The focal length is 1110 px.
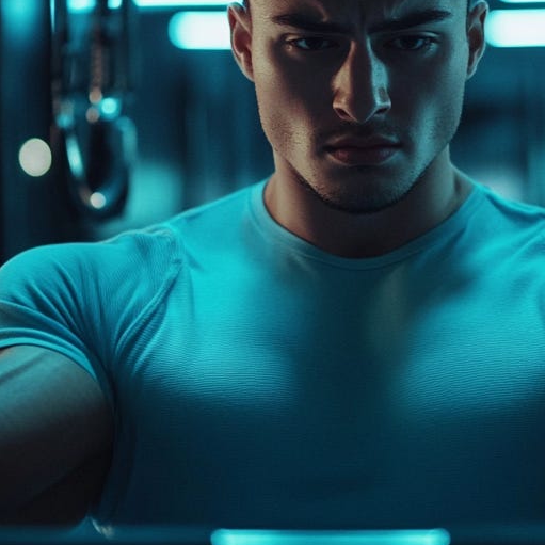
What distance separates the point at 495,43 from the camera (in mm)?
6728

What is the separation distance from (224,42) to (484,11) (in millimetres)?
4766

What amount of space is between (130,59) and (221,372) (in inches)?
39.6

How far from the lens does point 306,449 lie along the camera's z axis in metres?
1.29

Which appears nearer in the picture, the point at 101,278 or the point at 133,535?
the point at 133,535

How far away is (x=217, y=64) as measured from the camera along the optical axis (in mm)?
6668

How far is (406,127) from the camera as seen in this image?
4.38 ft

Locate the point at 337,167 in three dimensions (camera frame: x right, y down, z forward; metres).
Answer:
(0.08, -0.13, 1.35)

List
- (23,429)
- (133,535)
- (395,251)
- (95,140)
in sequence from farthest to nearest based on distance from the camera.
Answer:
(95,140)
(395,251)
(23,429)
(133,535)

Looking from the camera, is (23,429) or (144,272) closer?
(23,429)

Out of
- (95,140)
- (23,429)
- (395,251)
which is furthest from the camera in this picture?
(95,140)

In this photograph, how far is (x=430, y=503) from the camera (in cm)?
126

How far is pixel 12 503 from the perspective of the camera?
1.21 meters

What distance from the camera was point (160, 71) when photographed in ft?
22.7

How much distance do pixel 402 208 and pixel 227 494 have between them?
16.6 inches

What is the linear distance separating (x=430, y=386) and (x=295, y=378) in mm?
158

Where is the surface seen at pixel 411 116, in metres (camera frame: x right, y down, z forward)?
(0.17, -0.19, 1.33)

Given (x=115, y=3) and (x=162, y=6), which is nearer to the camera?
(x=115, y=3)

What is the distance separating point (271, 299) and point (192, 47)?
487 centimetres

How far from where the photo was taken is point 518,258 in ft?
4.59

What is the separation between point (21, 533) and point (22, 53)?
2506mm

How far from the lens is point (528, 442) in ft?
4.17

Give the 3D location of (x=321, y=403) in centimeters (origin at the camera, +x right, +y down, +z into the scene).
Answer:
(6, 15, 130)
